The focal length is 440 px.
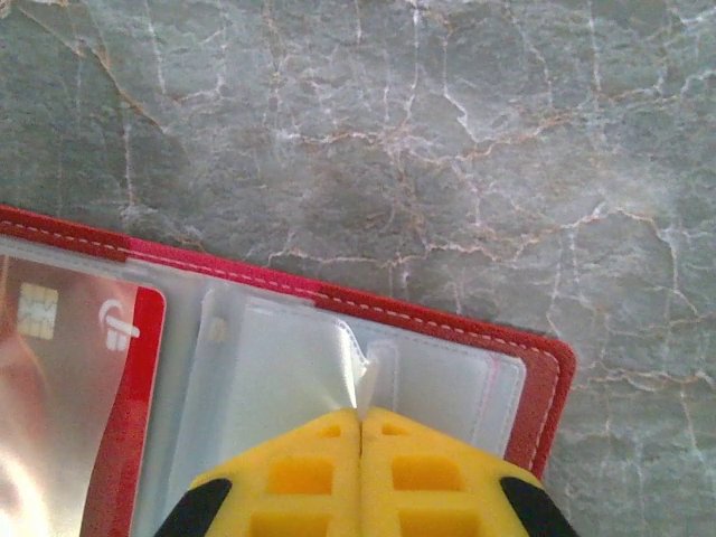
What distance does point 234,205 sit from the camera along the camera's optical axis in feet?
0.320

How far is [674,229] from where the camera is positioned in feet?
0.308

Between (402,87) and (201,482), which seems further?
(402,87)

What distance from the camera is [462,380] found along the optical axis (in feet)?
0.323

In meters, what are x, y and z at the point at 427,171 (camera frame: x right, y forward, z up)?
(0.014, 0.095, 0.020)

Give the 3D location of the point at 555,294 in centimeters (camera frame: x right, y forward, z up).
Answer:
(4.3, 9.7, -0.7)

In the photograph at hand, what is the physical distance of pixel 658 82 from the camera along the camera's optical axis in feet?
0.297

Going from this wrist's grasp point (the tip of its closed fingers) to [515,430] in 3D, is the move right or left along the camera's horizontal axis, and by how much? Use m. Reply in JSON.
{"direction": "right", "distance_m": 0.034}

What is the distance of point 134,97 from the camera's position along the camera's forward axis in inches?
3.77

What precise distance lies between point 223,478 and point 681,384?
98 millimetres

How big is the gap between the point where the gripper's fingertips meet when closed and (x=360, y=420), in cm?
1.1

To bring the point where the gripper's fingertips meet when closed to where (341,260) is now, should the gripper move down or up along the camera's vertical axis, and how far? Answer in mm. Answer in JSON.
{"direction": "up", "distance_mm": 36}

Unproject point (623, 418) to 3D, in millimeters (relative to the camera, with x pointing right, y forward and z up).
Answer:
(60, 99, -35)

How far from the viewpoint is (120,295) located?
0.094 metres

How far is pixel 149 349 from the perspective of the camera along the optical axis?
96mm

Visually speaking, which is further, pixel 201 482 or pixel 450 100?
pixel 450 100

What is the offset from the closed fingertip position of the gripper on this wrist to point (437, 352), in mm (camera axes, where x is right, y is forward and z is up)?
(17, 5, 15)

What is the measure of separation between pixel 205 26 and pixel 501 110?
0.066m

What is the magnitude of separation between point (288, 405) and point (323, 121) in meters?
0.063

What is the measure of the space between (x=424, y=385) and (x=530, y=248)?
0.126ft

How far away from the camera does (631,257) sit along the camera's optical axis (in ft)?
0.311

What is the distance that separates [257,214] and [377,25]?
0.048m

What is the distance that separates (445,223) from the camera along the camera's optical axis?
0.096m

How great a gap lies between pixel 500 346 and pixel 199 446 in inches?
2.84

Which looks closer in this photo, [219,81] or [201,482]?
[201,482]
